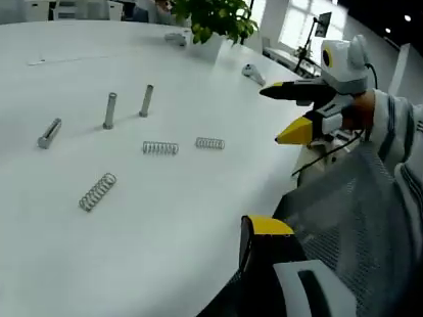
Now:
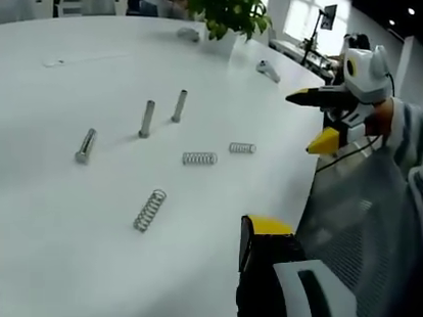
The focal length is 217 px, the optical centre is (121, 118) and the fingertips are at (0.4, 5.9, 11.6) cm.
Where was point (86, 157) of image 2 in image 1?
[47, 144]
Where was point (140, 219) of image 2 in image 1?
[87, 198]
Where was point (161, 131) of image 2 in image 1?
[126, 124]
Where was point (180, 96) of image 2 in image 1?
[146, 91]
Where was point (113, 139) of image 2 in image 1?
[79, 130]
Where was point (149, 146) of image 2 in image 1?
[111, 137]
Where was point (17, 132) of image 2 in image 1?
out of view
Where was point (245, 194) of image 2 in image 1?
[207, 186]
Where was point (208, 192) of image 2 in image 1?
[165, 181]
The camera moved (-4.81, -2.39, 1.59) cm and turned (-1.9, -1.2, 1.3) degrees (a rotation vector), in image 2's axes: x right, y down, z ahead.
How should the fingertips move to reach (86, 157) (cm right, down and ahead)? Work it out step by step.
Match in image 1: (47, 144)
Lens distortion: too large to triangulate
Estimated depth ~ 26.8 cm
Right of the camera ~ -4.4 cm
Down from the camera ~ 5.0 cm
From the fingertips = (right, down, depth) - fingertips = (-4.4, 5.0, 26.8) - (0.4, 5.9, 11.6) = (-4.8, -0.9, 15.2) cm
Would the fingertips close on that exact spot? no
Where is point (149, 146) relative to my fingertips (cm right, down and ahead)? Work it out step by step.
Match in image 1: (111, 137)
Lens distortion: small
With the camera's turn undone = (111, 137) rotated by (1.9, 1.2, -1.3) degrees = (116, 130)
Shift in x = 116 - 149 = -33 px
Pixels from centre = 116 - 121 = -5 px
Depth = (focal length * move right - pixels from centre * move ahead) / shift = (217 * (-4.81) - (-5) * 1.59) / (-33) = (-1043.77 - (-7.95)) / (-33) = -1035.82 / (-33) = 31.4 cm
Right of the camera ~ 4.2 cm
Down from the camera ~ 4.1 cm
From the fingertips = (right, down, depth) - fingertips = (4.2, 4.1, 31.4) - (0.4, 5.9, 11.6) = (3.8, -1.8, 19.8) cm
Would the fingertips close on that exact spot? no
